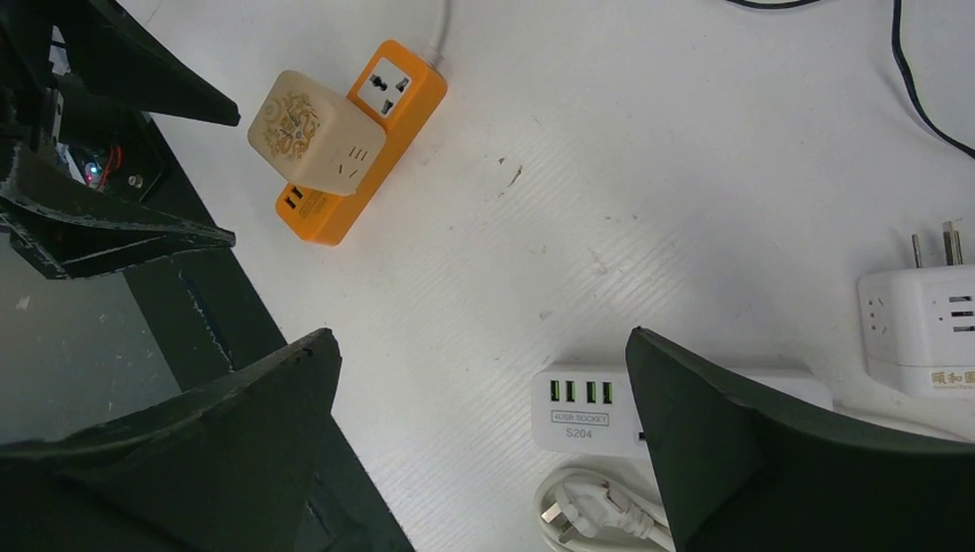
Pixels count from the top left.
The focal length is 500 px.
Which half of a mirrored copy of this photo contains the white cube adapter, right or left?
Left
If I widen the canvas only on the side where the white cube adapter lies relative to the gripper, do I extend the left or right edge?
Right
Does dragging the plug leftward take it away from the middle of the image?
Yes
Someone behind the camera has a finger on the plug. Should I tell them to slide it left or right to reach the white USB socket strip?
Right
